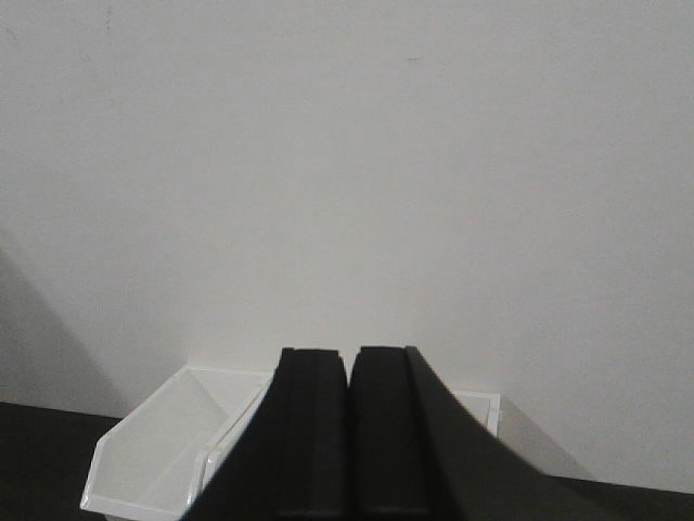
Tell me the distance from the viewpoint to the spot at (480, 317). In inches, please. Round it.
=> 27 in
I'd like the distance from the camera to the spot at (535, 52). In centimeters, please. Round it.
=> 59 cm
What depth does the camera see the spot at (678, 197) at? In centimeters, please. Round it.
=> 59 cm
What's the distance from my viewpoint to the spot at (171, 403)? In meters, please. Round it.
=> 0.81 m
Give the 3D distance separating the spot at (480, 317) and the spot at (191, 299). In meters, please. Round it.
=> 0.43 m
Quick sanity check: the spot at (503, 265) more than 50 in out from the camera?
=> no
